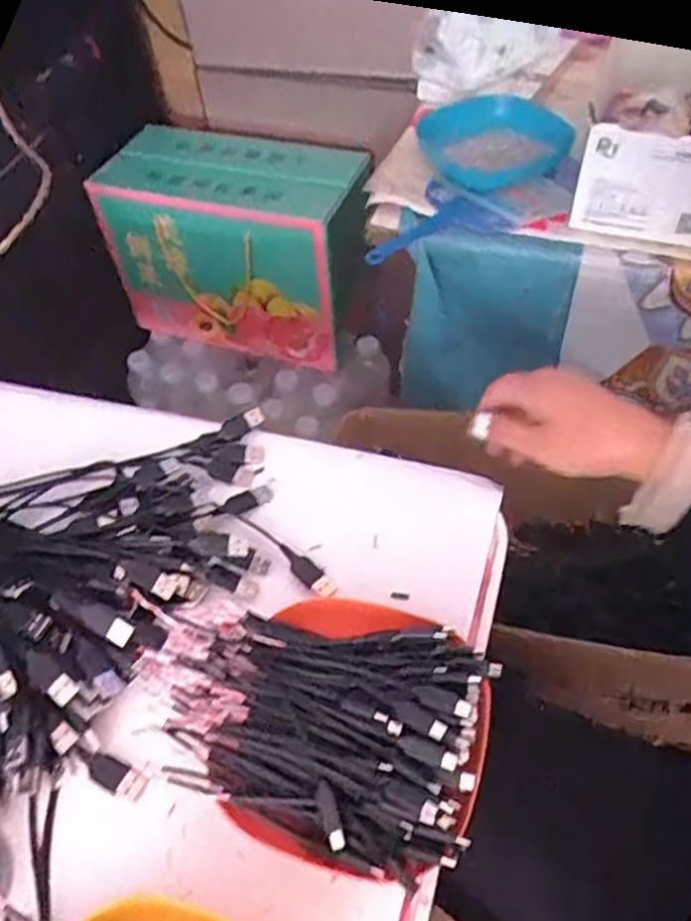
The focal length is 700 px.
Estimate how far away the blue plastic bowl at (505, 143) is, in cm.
67.5
